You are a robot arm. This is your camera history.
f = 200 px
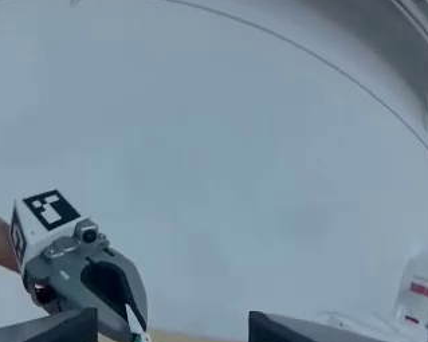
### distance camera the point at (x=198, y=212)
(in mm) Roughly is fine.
Close to 754 millimeters.

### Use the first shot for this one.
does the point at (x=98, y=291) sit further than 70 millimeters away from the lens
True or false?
True

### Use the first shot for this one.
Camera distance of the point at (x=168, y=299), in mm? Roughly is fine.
Close to 664 millimeters.

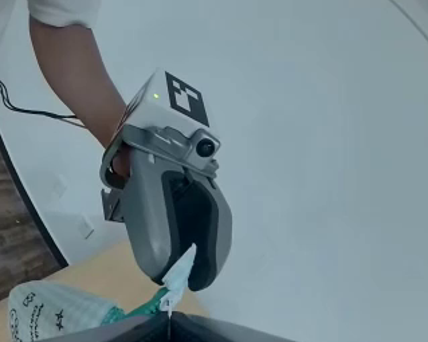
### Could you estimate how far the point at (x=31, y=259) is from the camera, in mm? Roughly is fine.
About 778 millimeters.

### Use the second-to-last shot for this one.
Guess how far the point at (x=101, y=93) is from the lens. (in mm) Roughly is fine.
Roughly 729 millimeters from the viewpoint.

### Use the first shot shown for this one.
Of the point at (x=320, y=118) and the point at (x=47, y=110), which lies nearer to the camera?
That's the point at (x=47, y=110).

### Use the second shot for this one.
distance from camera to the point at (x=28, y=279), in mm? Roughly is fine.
Looks like 687 millimeters.

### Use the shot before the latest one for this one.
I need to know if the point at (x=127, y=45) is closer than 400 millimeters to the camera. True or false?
False

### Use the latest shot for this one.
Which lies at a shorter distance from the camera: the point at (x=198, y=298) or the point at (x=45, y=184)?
Pretty sure it's the point at (x=198, y=298).

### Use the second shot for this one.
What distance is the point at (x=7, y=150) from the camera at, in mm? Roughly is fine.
1031 millimeters from the camera.

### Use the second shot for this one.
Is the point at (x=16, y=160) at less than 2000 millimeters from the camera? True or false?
True

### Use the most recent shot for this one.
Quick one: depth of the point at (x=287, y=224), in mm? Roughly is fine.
It's 724 millimeters away.

